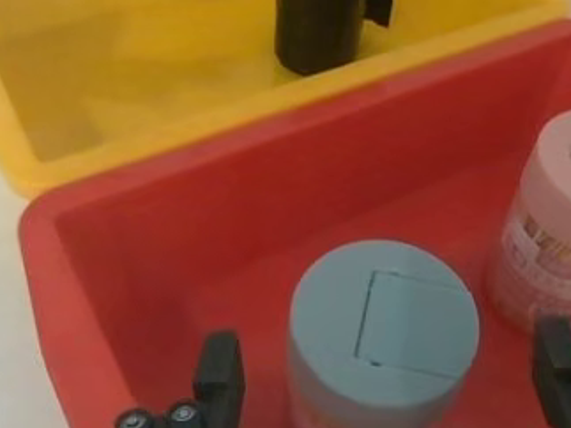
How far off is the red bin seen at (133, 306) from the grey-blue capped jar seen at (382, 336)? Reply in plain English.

Around 115 millimetres.

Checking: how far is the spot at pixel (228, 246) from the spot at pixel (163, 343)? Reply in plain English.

Somewhere around 42 millimetres.

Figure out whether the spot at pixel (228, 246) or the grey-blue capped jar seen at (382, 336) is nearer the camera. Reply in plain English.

The grey-blue capped jar seen at (382, 336) is nearer.

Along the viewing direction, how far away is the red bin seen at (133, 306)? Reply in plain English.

About 257 millimetres from the camera.

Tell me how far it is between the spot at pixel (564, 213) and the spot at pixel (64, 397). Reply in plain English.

Somewhere around 150 millimetres.

